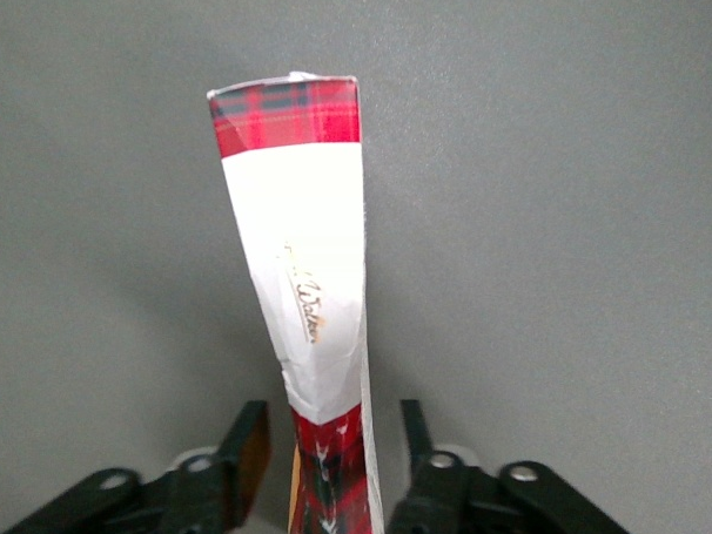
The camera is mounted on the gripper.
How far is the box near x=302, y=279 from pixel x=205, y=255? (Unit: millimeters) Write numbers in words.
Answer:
One hundred twenty-six millimetres
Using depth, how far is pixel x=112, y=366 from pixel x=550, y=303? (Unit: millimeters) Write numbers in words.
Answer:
Two hundred thirty-one millimetres
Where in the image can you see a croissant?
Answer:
Not in frame
